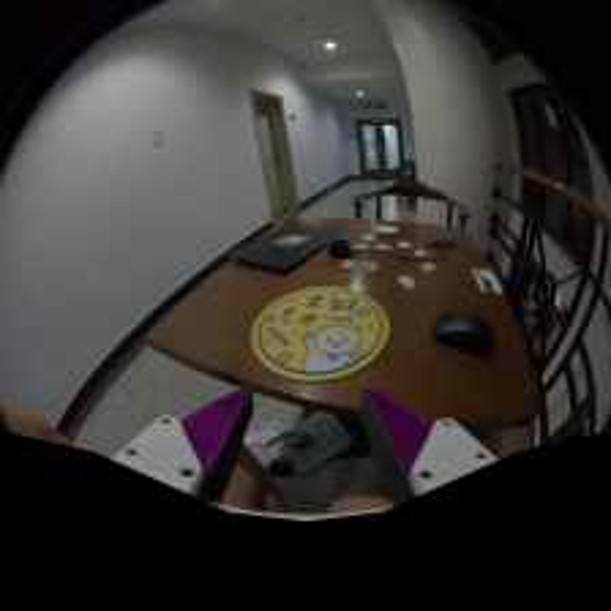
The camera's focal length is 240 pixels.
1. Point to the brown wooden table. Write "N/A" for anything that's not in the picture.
219,315
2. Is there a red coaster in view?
No
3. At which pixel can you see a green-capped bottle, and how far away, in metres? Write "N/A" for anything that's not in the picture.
N/A
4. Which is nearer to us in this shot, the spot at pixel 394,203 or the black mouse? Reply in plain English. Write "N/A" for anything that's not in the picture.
Going with the black mouse.
